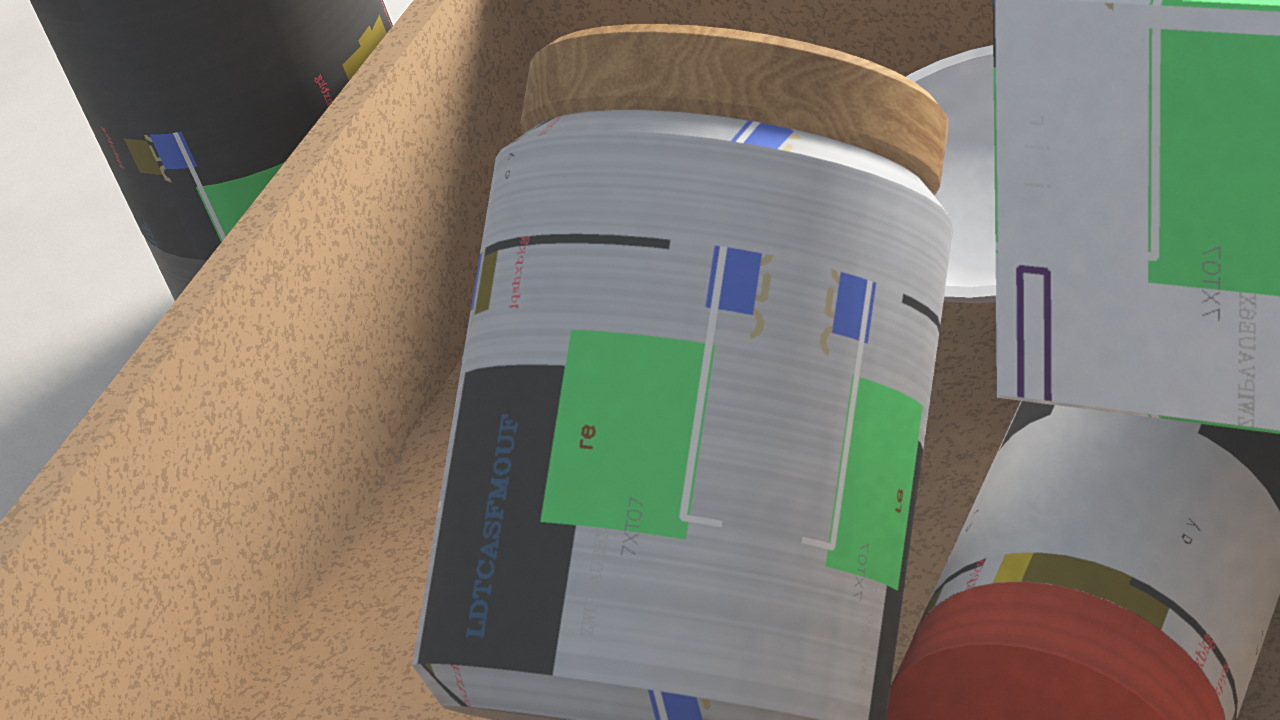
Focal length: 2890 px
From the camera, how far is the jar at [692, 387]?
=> 45.9 centimeters
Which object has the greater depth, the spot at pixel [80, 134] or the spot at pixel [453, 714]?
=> the spot at pixel [80, 134]
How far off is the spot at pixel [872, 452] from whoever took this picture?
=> 47.1 centimeters
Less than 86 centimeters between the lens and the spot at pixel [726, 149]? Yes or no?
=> yes
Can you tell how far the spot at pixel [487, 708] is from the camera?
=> 46.8 centimeters
